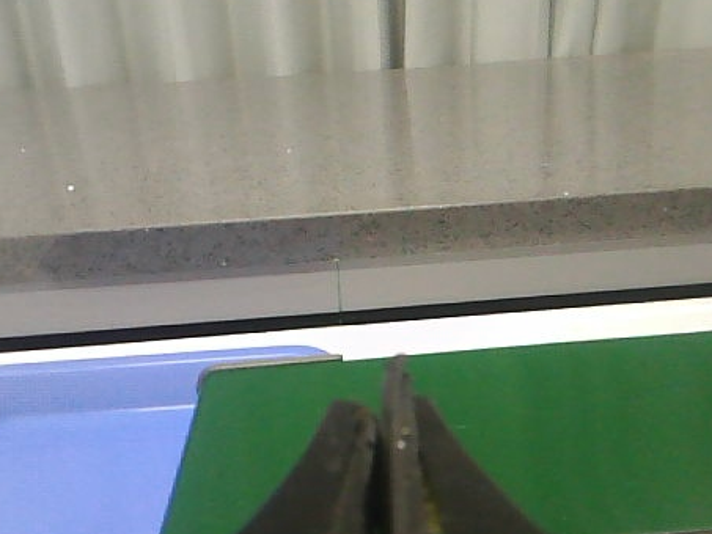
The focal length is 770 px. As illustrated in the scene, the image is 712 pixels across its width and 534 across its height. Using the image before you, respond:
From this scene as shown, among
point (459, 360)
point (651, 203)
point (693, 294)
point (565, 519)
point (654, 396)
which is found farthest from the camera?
point (693, 294)

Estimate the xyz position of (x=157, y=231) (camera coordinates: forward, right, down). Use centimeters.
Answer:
(57.4, -14.6, -2.6)

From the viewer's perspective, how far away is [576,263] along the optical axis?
23.85 inches

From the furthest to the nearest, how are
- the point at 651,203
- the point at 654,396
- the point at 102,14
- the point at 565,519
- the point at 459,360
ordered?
the point at 102,14 > the point at 651,203 > the point at 459,360 > the point at 654,396 > the point at 565,519

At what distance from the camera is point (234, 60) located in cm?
113.0

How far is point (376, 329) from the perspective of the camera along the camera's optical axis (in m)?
0.601

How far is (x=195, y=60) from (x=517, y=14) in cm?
47.2

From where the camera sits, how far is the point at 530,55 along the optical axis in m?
1.148

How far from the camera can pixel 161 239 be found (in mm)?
577

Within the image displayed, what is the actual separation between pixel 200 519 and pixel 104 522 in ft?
0.400

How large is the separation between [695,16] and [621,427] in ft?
3.208

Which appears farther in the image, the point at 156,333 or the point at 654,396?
the point at 156,333

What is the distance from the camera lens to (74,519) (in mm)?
419

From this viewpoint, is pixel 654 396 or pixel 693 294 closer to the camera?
pixel 654 396

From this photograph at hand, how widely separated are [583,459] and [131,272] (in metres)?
0.378

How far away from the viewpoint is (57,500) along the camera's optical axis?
1.426ft

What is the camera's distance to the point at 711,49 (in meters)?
1.099

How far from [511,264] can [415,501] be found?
53.2 cm

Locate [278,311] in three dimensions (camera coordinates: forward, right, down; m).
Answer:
(0.612, -0.061, 0.036)

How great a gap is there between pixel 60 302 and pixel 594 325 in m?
0.407

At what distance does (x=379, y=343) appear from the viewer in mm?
580

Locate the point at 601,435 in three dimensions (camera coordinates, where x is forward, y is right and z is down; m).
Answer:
(0.348, 0.112, 0.077)

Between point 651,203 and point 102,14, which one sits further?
point 102,14
